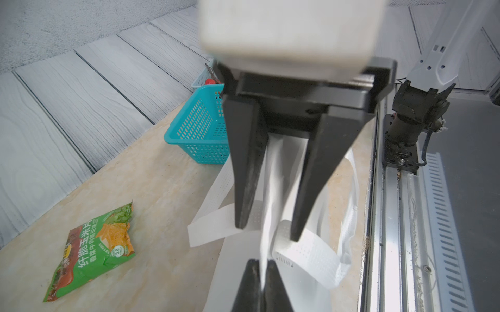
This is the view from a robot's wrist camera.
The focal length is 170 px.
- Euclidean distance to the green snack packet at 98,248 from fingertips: 14.5 in
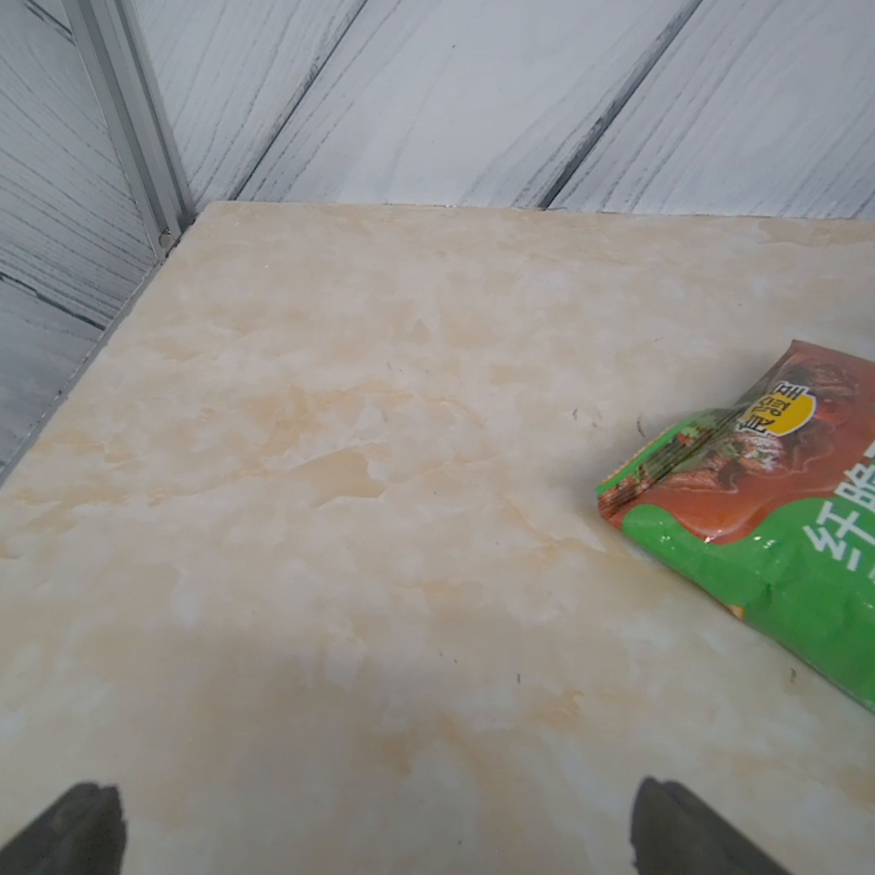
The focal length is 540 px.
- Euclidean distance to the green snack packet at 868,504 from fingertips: 6.9 in
